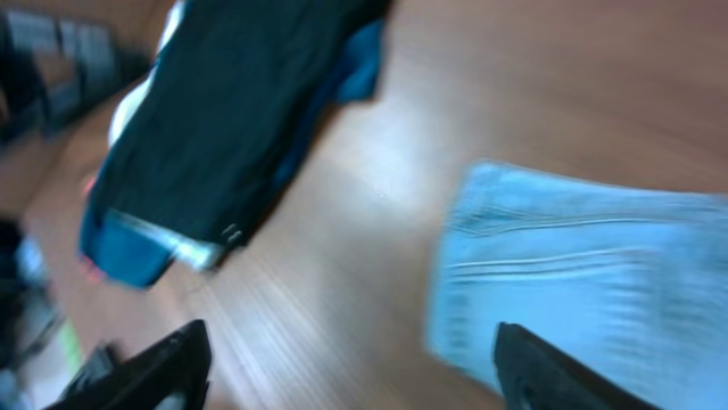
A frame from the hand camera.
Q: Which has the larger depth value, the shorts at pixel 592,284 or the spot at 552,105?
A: the spot at 552,105
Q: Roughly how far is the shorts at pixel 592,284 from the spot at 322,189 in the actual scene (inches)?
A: 9.9 inches
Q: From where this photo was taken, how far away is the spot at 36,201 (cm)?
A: 65.7 centimetres
